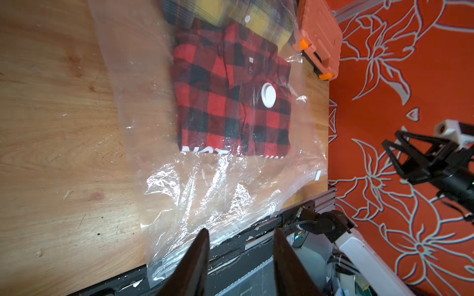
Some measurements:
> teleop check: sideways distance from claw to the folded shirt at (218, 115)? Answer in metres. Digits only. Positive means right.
-0.041
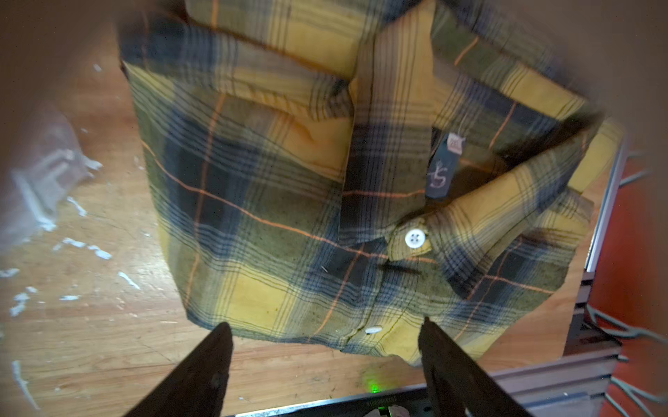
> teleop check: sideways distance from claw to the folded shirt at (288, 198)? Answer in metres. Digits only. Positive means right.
-0.025
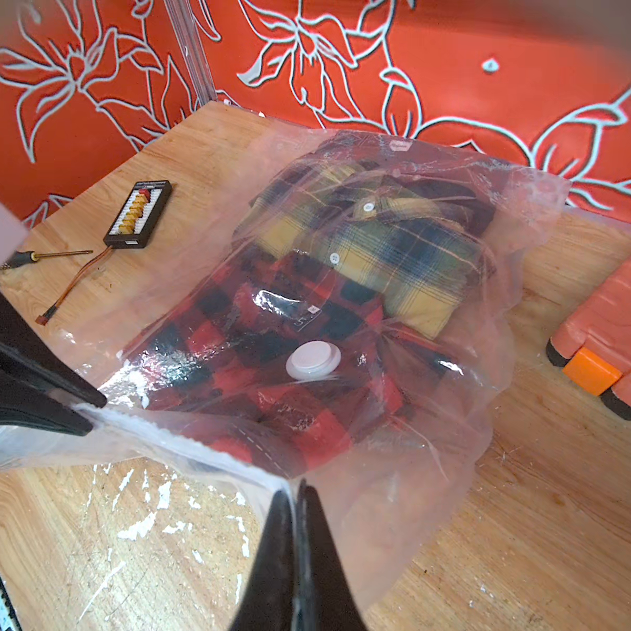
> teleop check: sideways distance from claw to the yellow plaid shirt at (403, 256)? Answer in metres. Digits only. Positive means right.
0.114
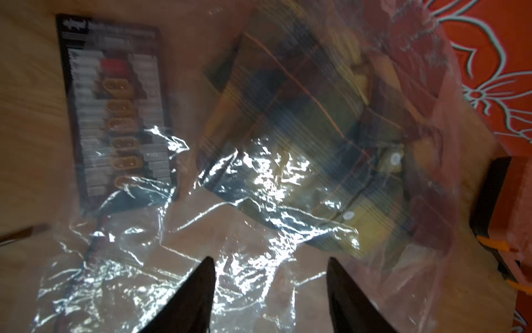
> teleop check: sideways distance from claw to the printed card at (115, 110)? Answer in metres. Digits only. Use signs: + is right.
-0.128
